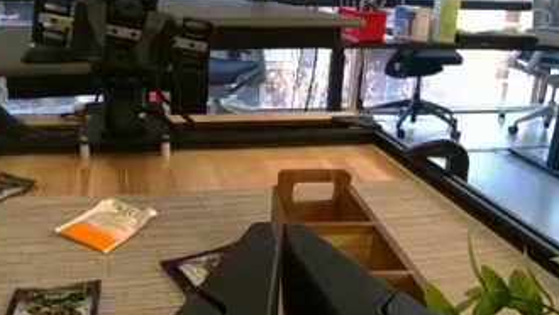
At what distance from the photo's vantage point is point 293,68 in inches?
132.74

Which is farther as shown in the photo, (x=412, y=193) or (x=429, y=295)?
(x=412, y=193)

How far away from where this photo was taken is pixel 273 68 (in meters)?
3.338

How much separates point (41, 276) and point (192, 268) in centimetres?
12.3

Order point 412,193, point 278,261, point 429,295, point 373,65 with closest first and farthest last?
point 278,261
point 429,295
point 412,193
point 373,65

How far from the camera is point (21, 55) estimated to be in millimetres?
991

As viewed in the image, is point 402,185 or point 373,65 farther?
point 373,65

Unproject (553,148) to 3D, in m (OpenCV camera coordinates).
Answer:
(1.643, -0.058, 3.454)

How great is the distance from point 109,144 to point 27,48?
44.6 cm

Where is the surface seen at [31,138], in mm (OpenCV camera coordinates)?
(-330, -26, 705)

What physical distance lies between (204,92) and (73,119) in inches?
11.28

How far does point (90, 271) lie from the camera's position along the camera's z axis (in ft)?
1.459

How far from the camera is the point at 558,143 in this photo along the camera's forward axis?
3.424 metres

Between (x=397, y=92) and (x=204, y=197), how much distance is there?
10.961 feet

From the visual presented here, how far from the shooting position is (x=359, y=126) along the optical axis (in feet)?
2.813

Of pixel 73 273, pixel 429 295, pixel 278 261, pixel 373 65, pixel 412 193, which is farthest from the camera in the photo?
pixel 373 65

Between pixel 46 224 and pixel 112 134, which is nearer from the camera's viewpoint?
pixel 46 224

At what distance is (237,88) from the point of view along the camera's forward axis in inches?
127.60

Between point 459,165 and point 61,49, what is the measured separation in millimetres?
505

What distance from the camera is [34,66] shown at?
93.1cm

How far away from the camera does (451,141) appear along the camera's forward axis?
2.400ft

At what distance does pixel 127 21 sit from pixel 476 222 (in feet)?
1.379

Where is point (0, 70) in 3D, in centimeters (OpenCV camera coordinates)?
(-48.3, -15.1, 91.2)
